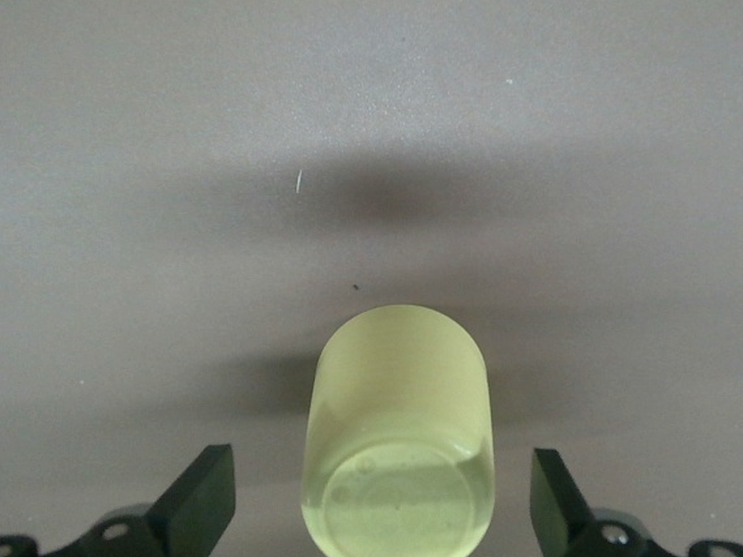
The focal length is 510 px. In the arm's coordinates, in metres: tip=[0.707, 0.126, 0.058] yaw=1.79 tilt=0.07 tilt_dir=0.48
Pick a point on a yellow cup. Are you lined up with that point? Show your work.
Yellow cup: at (398, 446)
Where the gripper would land: (387, 459)
Error right in the picture ~ 0.005 m
Error up in the picture ~ 0.018 m
Picture right, in the arm's axes = (cos(yaw), sin(yaw)) = (cos(1.79), sin(1.79)) = (-0.217, 0.976)
Picture up, in the arm's axes = (-sin(yaw), cos(yaw)) = (-0.976, -0.217)
Move = error right * picture right + error up * picture up = 0.005 * (-0.217, 0.976) + 0.018 * (-0.976, -0.217) = (-0.019, 0.001) m
New position = tip + move = (0.707, 0.126) + (-0.019, 0.001) = (0.688, 0.127) m
Distance to move = sqrt((-0.019)**2 + 0.001**2) = 0.019 m
Lined up (within 0.02 m)? 0.019 < 0.02, so yes
